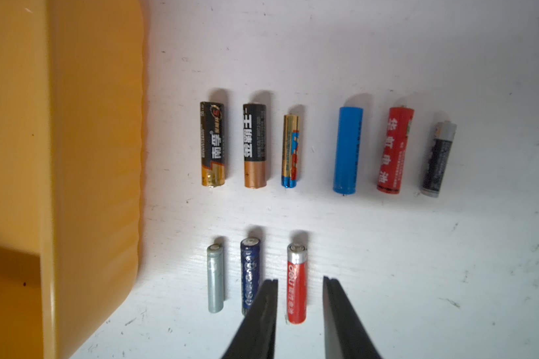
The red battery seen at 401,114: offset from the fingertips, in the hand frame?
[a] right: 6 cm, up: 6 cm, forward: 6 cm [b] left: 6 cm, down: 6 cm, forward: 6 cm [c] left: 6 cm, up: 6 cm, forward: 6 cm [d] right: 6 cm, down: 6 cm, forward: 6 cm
[a]
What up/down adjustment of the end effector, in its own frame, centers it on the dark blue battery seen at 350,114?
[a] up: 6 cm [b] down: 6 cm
[a]
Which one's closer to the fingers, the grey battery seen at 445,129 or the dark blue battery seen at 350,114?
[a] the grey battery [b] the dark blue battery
[b]
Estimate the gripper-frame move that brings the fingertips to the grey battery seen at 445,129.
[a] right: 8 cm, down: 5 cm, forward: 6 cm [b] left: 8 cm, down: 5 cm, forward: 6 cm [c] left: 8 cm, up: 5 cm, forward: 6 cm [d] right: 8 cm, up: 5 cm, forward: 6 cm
[d]
